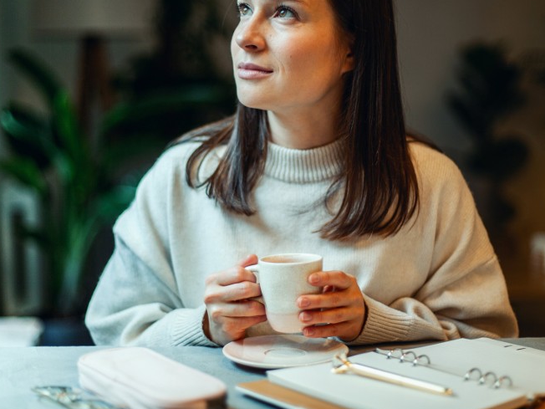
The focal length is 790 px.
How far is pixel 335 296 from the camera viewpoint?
1022 mm

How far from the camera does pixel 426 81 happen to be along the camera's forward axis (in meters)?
4.88

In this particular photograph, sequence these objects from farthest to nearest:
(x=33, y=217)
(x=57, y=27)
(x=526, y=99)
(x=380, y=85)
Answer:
(x=526, y=99) → (x=33, y=217) → (x=57, y=27) → (x=380, y=85)

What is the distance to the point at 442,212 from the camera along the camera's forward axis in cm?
133

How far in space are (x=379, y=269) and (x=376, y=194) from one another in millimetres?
125

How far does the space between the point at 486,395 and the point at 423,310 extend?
0.47 metres

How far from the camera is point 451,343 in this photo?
3.24 feet

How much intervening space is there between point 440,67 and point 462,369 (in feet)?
13.8

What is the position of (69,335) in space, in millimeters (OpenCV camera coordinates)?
(-670, 434, 2622)

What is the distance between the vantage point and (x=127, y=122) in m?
3.40

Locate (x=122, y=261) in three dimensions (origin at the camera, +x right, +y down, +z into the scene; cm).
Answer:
(-25, 10, 133)

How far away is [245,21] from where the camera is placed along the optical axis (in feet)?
4.12

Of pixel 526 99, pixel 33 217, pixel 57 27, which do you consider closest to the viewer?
pixel 57 27

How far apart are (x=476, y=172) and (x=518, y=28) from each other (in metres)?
0.97

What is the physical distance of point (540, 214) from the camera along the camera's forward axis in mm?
4973

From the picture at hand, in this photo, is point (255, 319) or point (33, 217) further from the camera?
point (33, 217)

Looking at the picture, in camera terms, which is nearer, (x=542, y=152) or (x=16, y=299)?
(x=16, y=299)

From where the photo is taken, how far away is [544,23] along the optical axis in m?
4.90

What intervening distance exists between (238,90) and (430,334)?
0.47m

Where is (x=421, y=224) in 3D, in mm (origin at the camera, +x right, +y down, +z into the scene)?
(248, 33, 1312)

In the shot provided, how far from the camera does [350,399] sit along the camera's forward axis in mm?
749

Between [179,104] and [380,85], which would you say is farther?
[179,104]

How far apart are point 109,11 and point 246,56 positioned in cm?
161
